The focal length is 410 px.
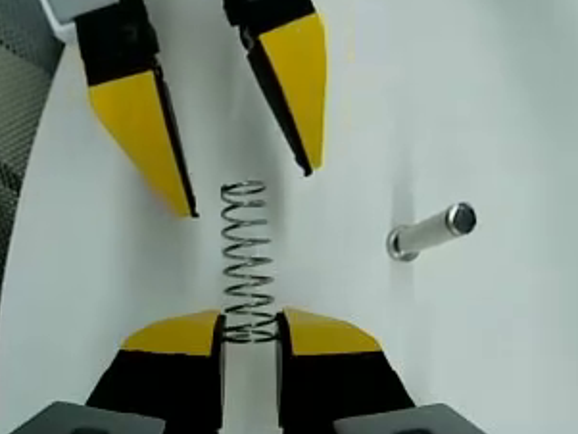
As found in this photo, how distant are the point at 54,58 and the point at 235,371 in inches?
8.54

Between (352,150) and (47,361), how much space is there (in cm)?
17.9

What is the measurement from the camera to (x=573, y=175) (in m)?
0.209

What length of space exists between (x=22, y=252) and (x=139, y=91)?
12.2 centimetres

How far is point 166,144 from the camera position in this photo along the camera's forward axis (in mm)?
112

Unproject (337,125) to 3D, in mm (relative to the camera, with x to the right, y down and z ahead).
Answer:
(25, -45, 199)

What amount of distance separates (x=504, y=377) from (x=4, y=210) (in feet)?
0.946

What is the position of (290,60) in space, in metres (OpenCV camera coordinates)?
(0.001, -0.045, 0.112)

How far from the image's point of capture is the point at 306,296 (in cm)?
17.8

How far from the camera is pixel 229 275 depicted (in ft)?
0.581

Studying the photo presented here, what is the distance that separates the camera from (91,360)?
6.35 inches

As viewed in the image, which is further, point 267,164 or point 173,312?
point 267,164

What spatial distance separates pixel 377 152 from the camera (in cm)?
19.8

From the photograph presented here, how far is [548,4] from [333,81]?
8.41 inches

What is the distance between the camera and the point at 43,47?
0.201 meters

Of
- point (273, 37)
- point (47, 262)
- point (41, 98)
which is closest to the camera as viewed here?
point (273, 37)

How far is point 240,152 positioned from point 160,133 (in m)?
0.082

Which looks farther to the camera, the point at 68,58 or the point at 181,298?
the point at 68,58

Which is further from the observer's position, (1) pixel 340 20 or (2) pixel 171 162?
(1) pixel 340 20

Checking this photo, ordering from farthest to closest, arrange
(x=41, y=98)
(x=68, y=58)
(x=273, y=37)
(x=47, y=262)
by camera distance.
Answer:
1. (x=41, y=98)
2. (x=68, y=58)
3. (x=47, y=262)
4. (x=273, y=37)

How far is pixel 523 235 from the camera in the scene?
0.196 meters

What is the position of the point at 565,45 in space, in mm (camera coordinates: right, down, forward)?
(216, -114, 236)

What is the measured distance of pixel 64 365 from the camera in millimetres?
159
